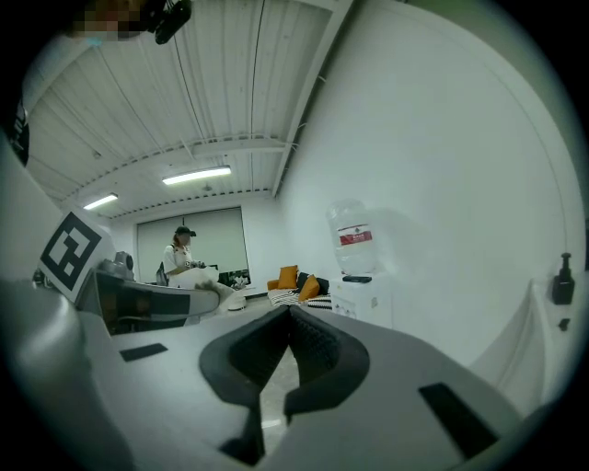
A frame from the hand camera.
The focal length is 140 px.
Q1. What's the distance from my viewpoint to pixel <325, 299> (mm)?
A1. Estimated at 1307 mm.

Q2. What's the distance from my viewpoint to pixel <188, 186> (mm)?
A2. Estimated at 2634 mm.

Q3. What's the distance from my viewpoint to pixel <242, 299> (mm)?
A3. Estimated at 2789 mm.

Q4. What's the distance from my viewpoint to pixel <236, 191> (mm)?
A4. Estimated at 3477 mm.

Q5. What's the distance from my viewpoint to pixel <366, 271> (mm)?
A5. Estimated at 785 mm.

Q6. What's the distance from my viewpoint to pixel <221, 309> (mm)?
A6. Estimated at 157 mm.

